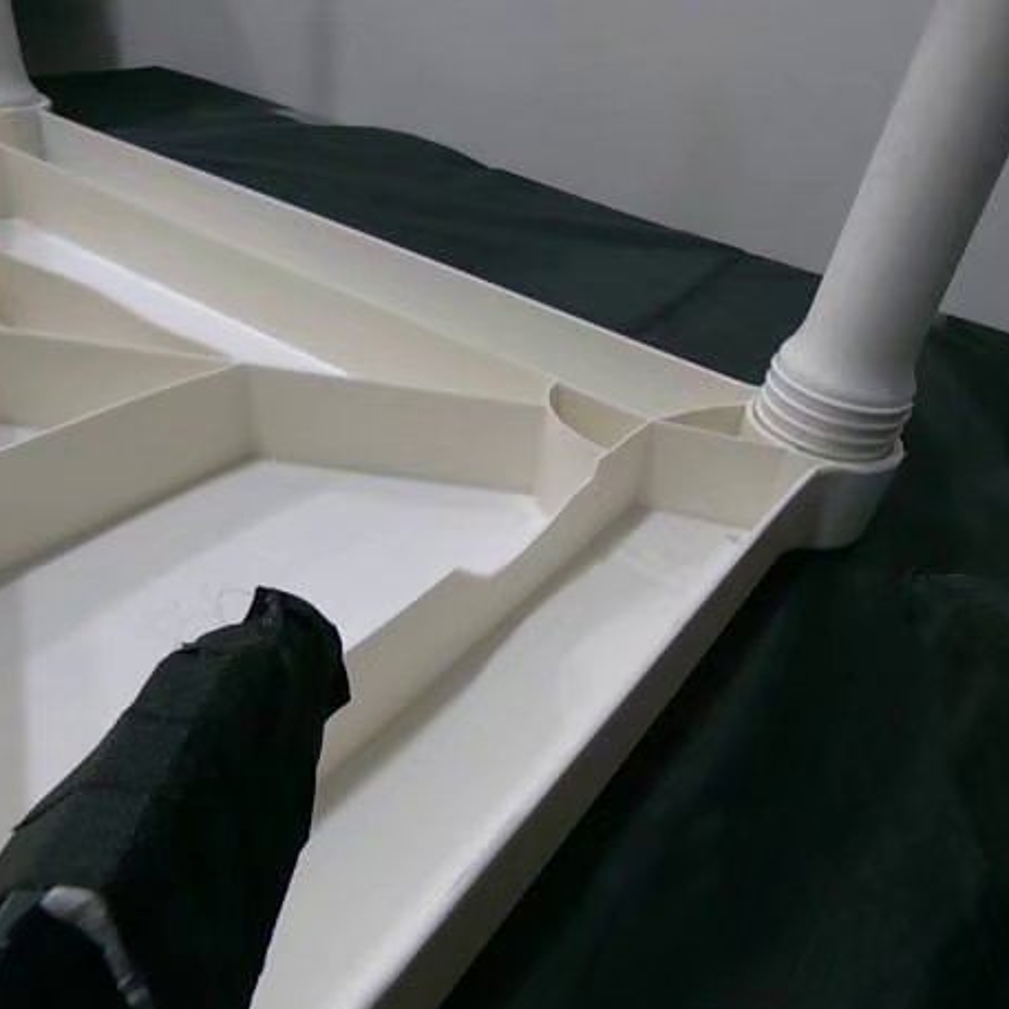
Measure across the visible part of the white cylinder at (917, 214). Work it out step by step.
Real size: about 3.6 cm
Endpoints: (859, 188), (968, 238)
Size in pixels = sqrt((968 - 859)^2 + (238 - 188)^2) = 120 px
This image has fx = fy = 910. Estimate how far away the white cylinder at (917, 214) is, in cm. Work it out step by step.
Distance = focal length * real size / size in pixels = 910 * 3.6 / 120 = 27.3 cm
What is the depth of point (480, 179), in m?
0.623
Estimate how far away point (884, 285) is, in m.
0.280
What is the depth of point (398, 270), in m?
0.368
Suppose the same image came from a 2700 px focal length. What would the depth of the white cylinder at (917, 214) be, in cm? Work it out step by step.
Distance = focal length * real size / size in pixels = 2700 * 3.6 / 120 = 81.0 cm
